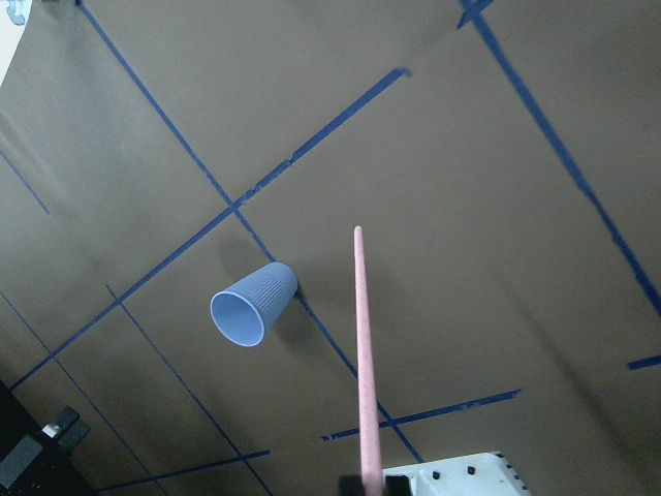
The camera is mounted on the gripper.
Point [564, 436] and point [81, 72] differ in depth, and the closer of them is point [564, 436].
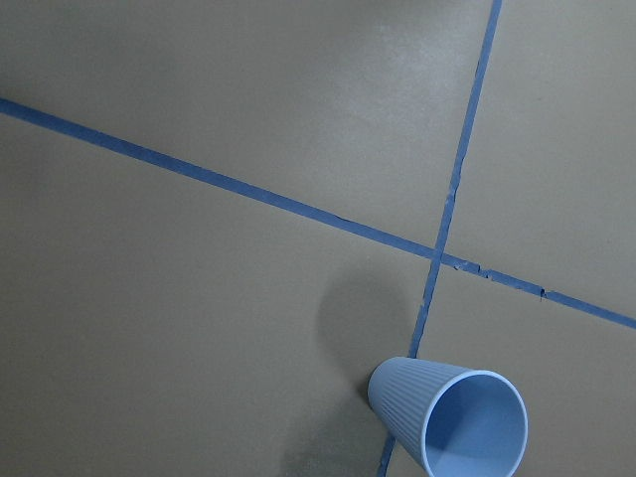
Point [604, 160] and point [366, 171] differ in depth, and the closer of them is point [366, 171].
